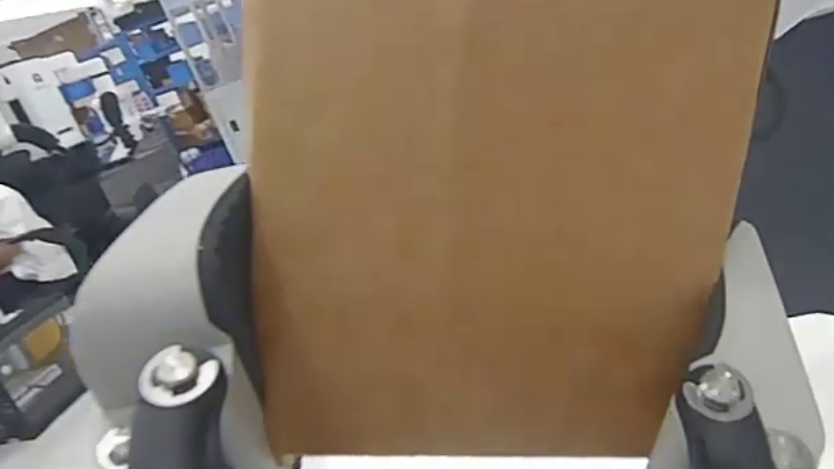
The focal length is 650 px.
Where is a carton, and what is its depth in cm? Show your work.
Pixel: (502, 153)
Edges: (248, 176), (744, 162)
Apparent size = √((744 − 248)² + (176 − 162)²) = 496 px
Physical size ≈ 7.9 cm
Depth = focal length × physical size ÷ apparent size = 650 × 7.9 ÷ 496 = 10.4 cm
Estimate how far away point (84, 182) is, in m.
3.918
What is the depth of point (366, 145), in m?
0.101
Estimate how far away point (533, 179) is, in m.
0.103
